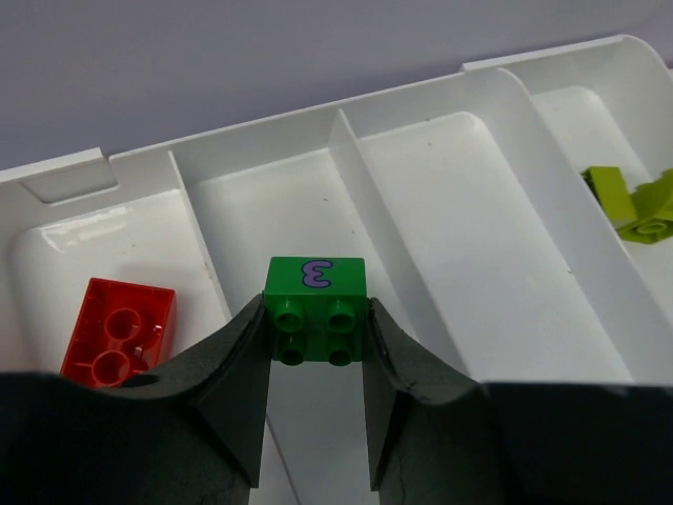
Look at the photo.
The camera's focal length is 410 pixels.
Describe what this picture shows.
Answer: A black gripper holds a green toy brick over a white divided tray that has a red brick in a left compartment and lime green pieces in a right one.
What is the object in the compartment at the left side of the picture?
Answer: A red toy brick
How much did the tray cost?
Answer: I can't tell its price from the photo.
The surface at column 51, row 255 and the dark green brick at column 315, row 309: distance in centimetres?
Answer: 13.0 cm
